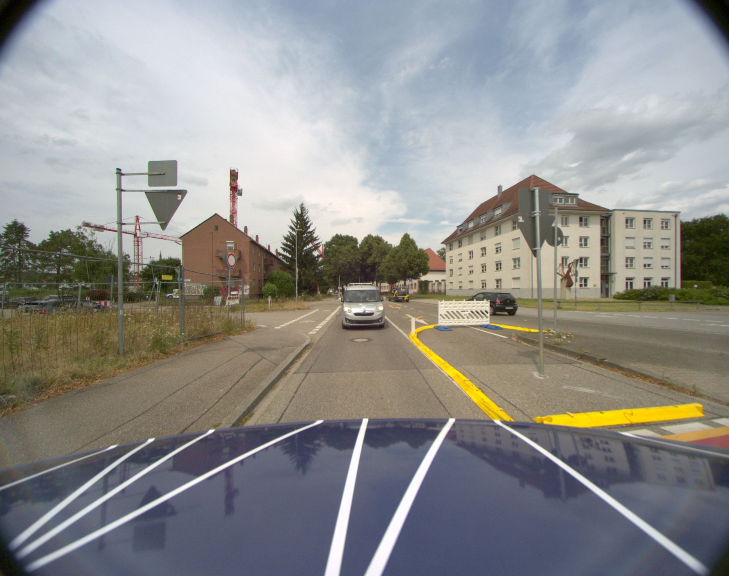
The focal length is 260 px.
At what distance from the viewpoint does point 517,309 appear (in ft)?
46.7

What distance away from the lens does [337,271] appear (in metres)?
61.1

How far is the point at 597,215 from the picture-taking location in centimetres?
3412

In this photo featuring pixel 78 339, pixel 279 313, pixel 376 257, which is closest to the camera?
pixel 78 339

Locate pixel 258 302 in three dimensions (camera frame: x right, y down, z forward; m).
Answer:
(-12.34, 1.30, 29.46)

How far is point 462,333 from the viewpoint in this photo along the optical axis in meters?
9.59

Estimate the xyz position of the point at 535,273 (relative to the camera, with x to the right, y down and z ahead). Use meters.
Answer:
(21.72, -2.24, 32.86)

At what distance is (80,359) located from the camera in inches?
175

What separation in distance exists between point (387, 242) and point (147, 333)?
69.2 metres

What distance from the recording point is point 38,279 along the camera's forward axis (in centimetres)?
6485

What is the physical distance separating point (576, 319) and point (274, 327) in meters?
16.2

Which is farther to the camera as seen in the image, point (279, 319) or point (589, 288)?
point (589, 288)

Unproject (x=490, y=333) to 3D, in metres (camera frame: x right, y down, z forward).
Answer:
(4.65, 1.59, 9.57)

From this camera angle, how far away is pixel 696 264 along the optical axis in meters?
53.9

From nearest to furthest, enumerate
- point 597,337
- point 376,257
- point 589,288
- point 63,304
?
point 597,337
point 63,304
point 589,288
point 376,257

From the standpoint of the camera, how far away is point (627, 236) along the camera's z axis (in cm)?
3484

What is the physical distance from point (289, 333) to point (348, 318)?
2451 millimetres

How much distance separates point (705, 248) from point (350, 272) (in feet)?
253

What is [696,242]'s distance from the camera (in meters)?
53.1

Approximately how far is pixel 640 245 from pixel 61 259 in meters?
112

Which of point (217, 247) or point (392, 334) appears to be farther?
point (217, 247)

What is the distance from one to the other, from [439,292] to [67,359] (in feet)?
195
